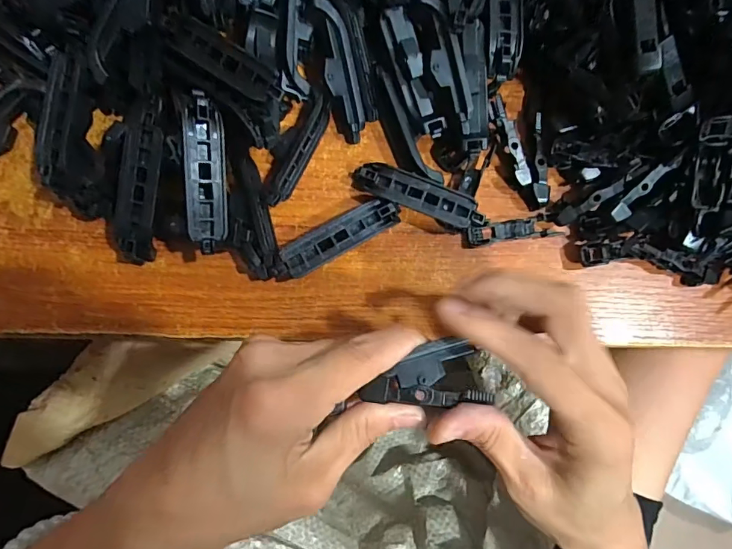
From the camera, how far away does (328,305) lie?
25.7 centimetres

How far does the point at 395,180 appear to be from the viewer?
0.252 metres

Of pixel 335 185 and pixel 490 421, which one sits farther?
pixel 335 185

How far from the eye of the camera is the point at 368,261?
26.0cm

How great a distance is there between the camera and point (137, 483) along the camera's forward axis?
0.577 ft

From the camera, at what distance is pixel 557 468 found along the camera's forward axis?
0.176 m

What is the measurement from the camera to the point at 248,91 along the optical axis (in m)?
0.234

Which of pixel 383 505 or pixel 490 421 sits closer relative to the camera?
pixel 490 421

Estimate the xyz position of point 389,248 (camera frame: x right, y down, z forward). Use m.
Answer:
(0.014, -0.015, 0.262)

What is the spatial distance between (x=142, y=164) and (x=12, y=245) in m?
0.090

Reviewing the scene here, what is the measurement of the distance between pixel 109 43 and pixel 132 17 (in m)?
0.017

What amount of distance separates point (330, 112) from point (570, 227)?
158 millimetres

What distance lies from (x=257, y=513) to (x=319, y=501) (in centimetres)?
2.1

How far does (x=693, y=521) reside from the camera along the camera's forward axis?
833 mm

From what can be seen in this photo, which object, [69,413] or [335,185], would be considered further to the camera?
[69,413]

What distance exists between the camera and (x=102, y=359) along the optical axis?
32.0cm

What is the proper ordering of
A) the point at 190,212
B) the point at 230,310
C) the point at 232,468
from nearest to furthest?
the point at 232,468
the point at 190,212
the point at 230,310

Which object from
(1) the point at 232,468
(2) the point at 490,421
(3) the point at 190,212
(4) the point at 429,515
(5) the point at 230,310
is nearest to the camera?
(1) the point at 232,468

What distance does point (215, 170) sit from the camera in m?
0.231

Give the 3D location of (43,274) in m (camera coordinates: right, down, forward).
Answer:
(-0.172, 0.000, 0.260)

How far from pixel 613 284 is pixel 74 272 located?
0.989 feet

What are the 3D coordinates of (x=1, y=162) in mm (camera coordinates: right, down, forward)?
(-199, -61, 268)

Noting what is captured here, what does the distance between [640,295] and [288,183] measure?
21.5 centimetres
